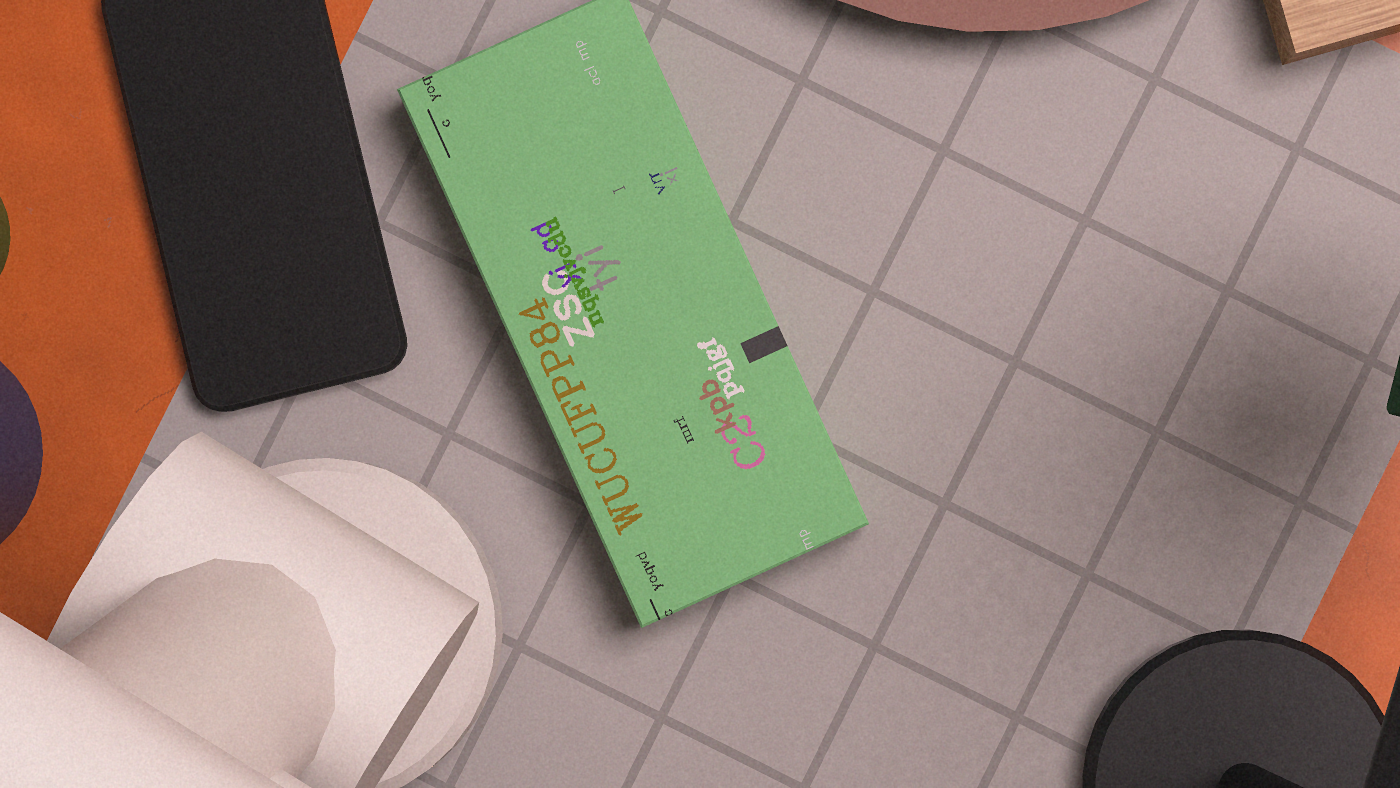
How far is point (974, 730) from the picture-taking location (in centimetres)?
99.2

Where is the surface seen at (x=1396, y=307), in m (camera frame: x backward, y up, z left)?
(-0.996, 0.028, -0.226)

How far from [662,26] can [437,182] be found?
0.293 ft

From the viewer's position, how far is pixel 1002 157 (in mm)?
1000

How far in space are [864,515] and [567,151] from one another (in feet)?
0.49

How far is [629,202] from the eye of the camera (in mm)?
978

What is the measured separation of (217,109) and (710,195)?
0.16 meters

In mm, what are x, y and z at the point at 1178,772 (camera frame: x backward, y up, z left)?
(-977, -120, -152)

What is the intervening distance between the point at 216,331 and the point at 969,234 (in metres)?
0.25

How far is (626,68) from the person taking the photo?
38.57 inches

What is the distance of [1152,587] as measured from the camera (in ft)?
3.26

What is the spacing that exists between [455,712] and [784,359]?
0.15m

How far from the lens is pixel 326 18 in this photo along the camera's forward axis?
999mm

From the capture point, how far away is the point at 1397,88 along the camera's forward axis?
999mm

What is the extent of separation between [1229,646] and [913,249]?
0.16 meters

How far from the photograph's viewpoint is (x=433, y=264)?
3.286ft

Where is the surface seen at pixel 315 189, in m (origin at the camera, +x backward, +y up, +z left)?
(-0.995, 0.066, 0.124)

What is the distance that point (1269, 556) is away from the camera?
0.99 m
